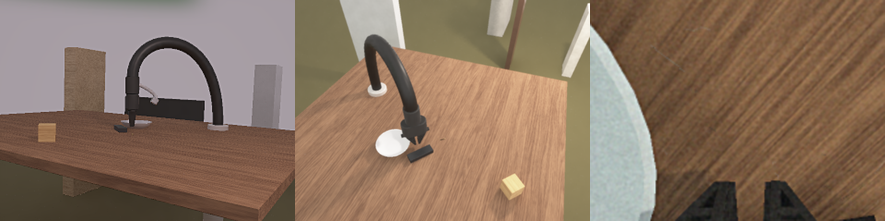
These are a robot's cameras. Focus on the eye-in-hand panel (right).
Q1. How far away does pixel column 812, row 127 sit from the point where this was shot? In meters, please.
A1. 0.125

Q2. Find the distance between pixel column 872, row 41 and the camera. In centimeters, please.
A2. 11.0

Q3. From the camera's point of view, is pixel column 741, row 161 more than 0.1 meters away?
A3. Yes

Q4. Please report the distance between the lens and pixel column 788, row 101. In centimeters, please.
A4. 12.2

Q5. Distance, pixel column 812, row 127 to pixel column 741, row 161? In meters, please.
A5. 0.027

